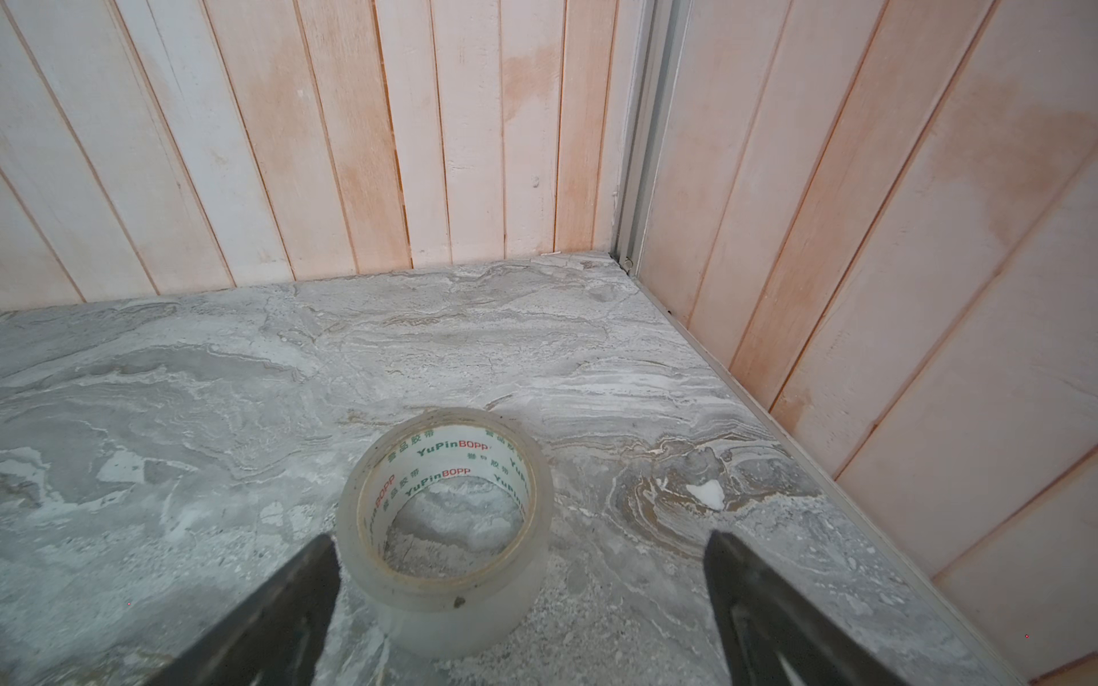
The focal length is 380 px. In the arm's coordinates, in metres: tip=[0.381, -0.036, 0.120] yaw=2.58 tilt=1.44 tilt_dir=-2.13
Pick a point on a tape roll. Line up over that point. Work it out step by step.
Tape roll: at (444, 618)
Spot straight below the gripper: below the picture
Offset right in the picture ≈ -0.033 m
Offset up in the picture ≈ 0.016 m
Picture right, in the arm's axes = (cos(yaw), sin(yaw)) = (cos(2.58), sin(2.58)) = (-0.846, 0.533)
Picture up, in the arm's axes = (-sin(yaw), cos(yaw)) = (-0.533, -0.846)
Move = offset right × picture right + offset up × picture up = -0.033 × (-0.846, 0.533) + 0.016 × (-0.533, -0.846) = (0.019, -0.031) m
Target = tip + move = (0.381, -0.036) + (0.019, -0.031) = (0.400, -0.067) m
Length of the move = √(0.019² + (-0.031)²) = 0.036 m
Lined up already (within 0.02 m)? 0.036 ≥ 0.02, so no
